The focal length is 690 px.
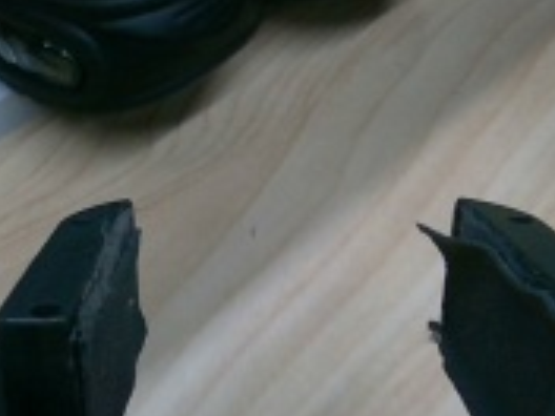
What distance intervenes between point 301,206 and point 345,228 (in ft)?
0.04

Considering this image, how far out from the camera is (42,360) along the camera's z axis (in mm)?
73

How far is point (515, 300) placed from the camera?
87 mm

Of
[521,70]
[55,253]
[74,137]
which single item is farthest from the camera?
[521,70]

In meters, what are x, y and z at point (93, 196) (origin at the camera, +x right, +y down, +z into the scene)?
(-0.048, -0.003, 0.178)

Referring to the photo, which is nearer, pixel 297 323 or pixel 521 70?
pixel 297 323

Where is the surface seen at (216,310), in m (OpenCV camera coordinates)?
(-0.015, 0.025, 0.163)

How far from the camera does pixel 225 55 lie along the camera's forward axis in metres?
0.17

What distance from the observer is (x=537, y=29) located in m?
0.24

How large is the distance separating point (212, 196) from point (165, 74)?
0.04 meters

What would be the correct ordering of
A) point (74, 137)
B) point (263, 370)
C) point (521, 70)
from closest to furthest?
point (263, 370) → point (74, 137) → point (521, 70)

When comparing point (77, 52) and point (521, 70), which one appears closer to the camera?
point (77, 52)

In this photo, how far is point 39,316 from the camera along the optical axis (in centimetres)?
7.4

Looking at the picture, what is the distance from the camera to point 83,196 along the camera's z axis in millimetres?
178

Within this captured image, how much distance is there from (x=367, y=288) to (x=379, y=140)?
49 millimetres

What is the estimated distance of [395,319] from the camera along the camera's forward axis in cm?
16.8

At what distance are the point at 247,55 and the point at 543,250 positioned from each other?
0.14 m

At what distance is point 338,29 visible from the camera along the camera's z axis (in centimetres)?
22.6

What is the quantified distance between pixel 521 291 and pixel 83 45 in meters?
0.11

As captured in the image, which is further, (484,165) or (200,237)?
(484,165)

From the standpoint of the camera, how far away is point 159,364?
15.4 cm

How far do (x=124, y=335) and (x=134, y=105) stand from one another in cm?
8.5

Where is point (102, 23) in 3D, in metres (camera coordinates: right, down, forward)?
(-0.039, -0.041, 0.156)
